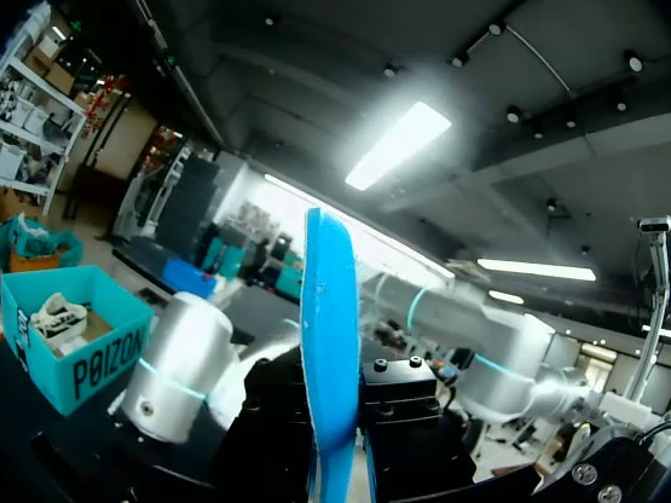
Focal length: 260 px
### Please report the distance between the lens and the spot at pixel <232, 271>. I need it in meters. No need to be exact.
2.06 m.

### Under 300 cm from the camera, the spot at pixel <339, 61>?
yep

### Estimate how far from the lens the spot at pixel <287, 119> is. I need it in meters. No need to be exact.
3.38 m, roughly.

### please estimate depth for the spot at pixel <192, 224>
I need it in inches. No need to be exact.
It's 69 in away.

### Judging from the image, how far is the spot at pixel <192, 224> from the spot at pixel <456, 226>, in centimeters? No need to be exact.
Best guess: 383 cm.

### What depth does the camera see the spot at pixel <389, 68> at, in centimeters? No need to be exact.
Looks like 187 cm.

